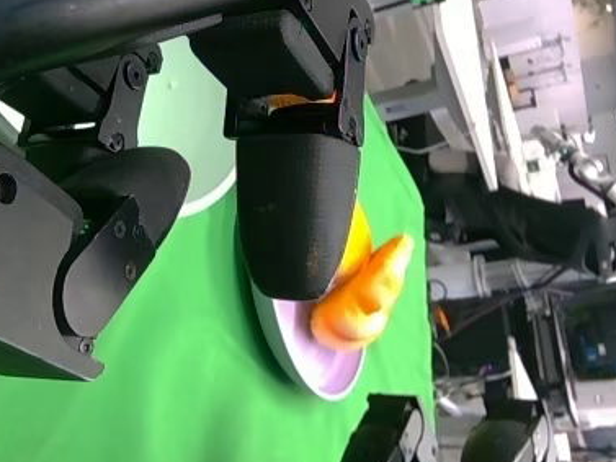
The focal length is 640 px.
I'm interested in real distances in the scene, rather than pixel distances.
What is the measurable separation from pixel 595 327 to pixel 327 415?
10.882 ft

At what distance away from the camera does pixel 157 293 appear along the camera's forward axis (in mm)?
353

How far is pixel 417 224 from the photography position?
920 millimetres

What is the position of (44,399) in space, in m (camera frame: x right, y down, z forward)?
(-0.110, 0.070, 0.270)

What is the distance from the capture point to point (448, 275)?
2.84 meters

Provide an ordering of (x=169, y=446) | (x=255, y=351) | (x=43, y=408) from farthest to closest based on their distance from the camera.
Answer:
(x=255, y=351) → (x=169, y=446) → (x=43, y=408)

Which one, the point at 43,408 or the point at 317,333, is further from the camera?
the point at 317,333

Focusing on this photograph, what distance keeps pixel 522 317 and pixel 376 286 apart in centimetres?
322.4

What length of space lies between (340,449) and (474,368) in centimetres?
292.9

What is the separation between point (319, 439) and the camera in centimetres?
51.2

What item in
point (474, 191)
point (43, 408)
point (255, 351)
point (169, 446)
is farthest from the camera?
point (474, 191)

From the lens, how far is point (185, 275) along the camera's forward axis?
381 mm

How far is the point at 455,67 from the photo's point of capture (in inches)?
52.49

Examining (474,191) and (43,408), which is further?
(474,191)

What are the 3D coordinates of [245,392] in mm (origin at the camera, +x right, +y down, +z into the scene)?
(-40, 103, 422)

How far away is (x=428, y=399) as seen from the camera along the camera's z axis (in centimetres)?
84.0

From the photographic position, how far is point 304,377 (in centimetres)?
45.9

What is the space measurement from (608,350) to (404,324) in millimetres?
3075

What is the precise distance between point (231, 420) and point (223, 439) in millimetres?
15

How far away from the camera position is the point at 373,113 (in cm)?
80.0

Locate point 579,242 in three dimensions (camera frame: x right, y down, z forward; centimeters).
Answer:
(81.3, 3.1, 198.2)

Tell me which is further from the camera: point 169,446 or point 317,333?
point 317,333

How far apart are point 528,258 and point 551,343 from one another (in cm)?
144.7
